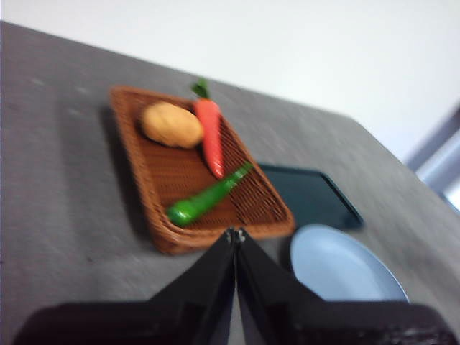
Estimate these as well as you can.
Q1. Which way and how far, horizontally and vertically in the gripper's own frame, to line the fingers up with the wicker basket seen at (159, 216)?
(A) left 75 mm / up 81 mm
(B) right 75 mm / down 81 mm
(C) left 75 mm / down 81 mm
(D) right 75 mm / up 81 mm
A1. C

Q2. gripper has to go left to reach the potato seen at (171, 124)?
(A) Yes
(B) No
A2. A

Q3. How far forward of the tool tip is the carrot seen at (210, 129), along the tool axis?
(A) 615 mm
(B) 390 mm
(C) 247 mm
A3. B

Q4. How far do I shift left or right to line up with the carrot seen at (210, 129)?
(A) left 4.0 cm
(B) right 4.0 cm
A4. A

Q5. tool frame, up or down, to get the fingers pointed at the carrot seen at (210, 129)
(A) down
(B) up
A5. A

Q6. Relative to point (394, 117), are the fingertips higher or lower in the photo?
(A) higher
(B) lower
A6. B

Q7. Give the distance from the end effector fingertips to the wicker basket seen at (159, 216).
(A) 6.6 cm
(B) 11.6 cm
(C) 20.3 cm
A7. C

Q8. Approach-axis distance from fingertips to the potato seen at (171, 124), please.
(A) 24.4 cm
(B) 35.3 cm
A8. B

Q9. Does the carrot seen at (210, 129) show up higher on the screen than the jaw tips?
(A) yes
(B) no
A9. A

